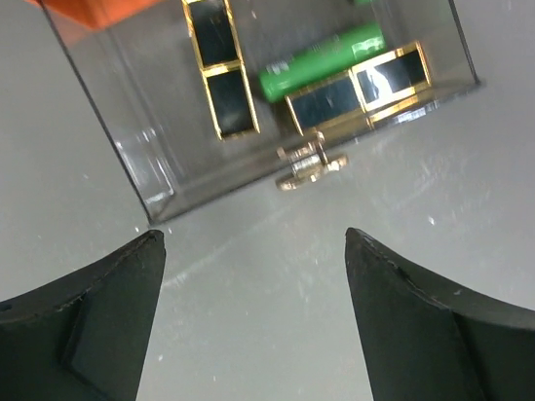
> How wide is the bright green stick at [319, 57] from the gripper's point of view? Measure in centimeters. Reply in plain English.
The bright green stick at [319, 57] measures 1.9 centimeters across.
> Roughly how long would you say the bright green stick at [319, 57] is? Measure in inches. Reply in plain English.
Along its longest axis, the bright green stick at [319, 57] measures 2.7 inches.
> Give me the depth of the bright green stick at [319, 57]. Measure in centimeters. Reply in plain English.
The bright green stick at [319, 57] appears at a camera distance of 19.9 centimeters.
